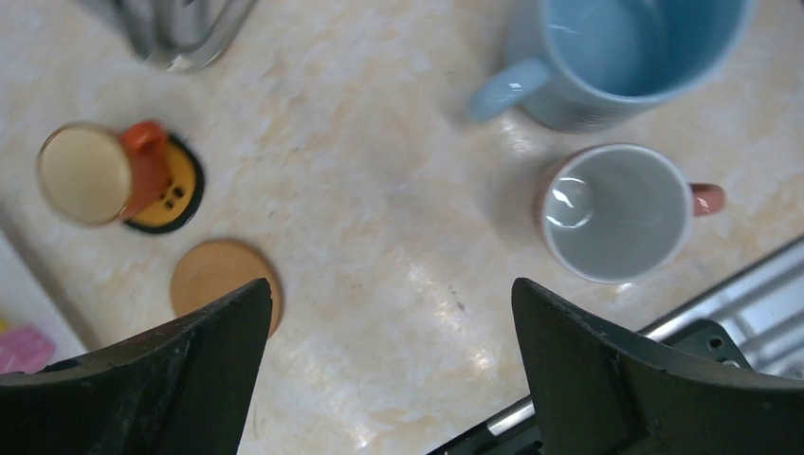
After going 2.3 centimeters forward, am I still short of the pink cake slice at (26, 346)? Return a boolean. True
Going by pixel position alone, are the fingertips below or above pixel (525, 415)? Above
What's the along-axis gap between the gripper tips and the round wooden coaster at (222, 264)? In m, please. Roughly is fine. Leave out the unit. 0.10
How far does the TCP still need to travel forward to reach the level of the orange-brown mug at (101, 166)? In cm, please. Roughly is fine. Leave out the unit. 11
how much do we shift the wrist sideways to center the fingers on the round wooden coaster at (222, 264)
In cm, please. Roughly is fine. 13 to the left
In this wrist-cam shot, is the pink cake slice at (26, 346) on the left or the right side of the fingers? left
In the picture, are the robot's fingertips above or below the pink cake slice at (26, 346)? Above
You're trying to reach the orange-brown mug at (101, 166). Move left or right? left
